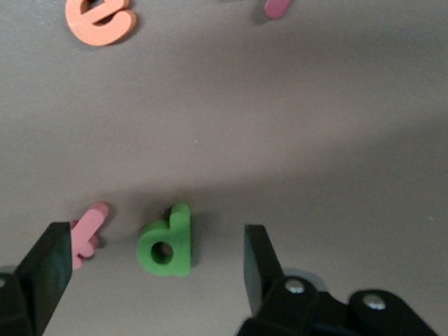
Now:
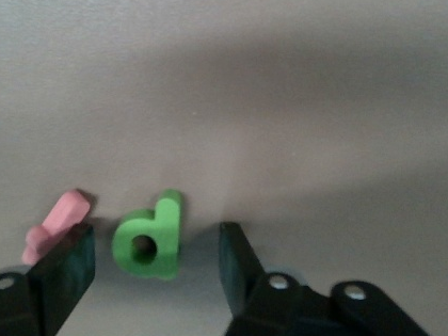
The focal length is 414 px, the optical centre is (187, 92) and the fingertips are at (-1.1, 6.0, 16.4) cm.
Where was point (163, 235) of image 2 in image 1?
[177, 241]
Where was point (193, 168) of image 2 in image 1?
[198, 185]
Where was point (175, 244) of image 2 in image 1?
[188, 247]
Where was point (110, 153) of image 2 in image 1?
[130, 176]
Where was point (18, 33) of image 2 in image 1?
[47, 86]
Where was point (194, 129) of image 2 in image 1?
[196, 154]
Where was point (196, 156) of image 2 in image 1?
[200, 175]
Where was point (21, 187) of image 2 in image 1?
[58, 207]
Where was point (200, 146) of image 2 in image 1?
[202, 167]
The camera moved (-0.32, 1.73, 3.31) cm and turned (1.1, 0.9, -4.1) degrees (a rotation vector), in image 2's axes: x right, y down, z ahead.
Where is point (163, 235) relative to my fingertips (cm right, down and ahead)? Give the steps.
In image 1: (177, 241)
Lens distortion: small
Without the rotation = (177, 241) rotated by (-1.1, -0.9, 4.1) degrees = (159, 249)
Parallax in y = 249 − 235 = 14 px
Pixels from centre = 249 − 92 = 157 px
Depth = (focal length × move down − pixels from centre × move ahead) / parallax = (414 × 1.73 − 157 × 3.31) / 14 = (716.22 − 519.67) / 14 = 196.55 / 14 = 14.0 cm
Right of the camera = (x − centre x) × depth / focal length = (163 − 187) × 14.0 / 414 = -0.8 cm
Down from the camera = (y − centre y) × depth / focal length = (235 − 92) × 14.0 / 414 = 4.8 cm
From the fingertips = (right, down, depth) − fingertips = (-0.8, 4.8, 14.0) − (-1.1, 6.0, 16.4) = (0.3, -1.2, -2.4) cm
Is that point where the fingertips would close? maybe
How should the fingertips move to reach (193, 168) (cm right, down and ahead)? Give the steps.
In image 1: (198, 185)
Lens distortion: small
Without the rotation = (198, 185) rotated by (-1.1, -0.9, 4.1) degrees = (185, 194)
Parallax in y = 194 − 168 = 26 px
Pixels from centre = 194 − 92 = 102 px
Depth = (focal length × move down − pixels from centre × move ahead) / parallax = (414 × 1.73 − 102 × 3.31) / 26 = (716.22 − 337.62) / 26 = 378.6 / 26 = 14.6 cm
Right of the camera = (x − centre x) × depth / focal length = (193 − 187) × 14.6 / 414 = 0.2 cm
Down from the camera = (y − centre y) × depth / focal length = (168 − 92) × 14.6 / 414 = 2.7 cm
From the fingertips = (right, down, depth) − fingertips = (0.2, 2.7, 14.6) − (-1.1, 6.0, 16.4) = (1.3, -3.3, -1.8) cm
Is that point where the fingertips would close? no
